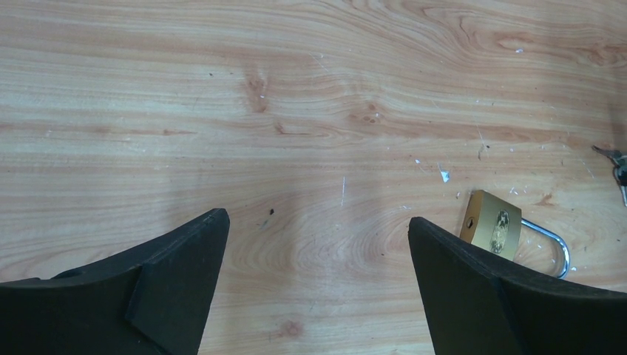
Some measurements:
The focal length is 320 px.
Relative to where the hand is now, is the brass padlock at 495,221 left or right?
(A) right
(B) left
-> (A) right
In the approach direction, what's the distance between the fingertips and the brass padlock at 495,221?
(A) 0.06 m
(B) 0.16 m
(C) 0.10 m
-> (A) 0.06 m
